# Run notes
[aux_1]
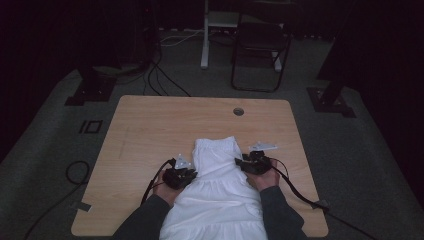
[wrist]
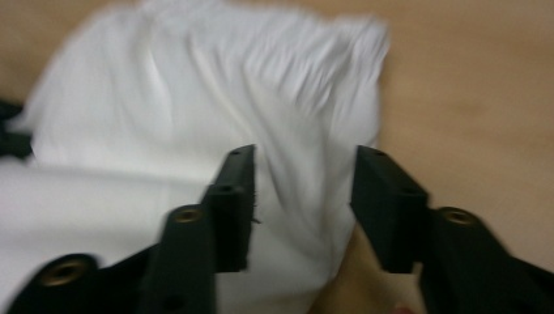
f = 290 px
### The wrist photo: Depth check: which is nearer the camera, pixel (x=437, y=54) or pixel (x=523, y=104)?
Pixel (x=523, y=104).

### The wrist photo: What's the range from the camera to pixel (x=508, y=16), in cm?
About 17.6cm.

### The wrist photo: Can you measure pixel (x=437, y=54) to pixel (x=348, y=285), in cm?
About 14.1cm.

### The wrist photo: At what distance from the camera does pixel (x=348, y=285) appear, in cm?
About 12.8cm.

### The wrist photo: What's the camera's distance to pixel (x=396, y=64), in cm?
About 16.8cm.

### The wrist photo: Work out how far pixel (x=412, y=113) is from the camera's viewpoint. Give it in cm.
About 14.9cm.

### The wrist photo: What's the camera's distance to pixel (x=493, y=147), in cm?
About 13.3cm.

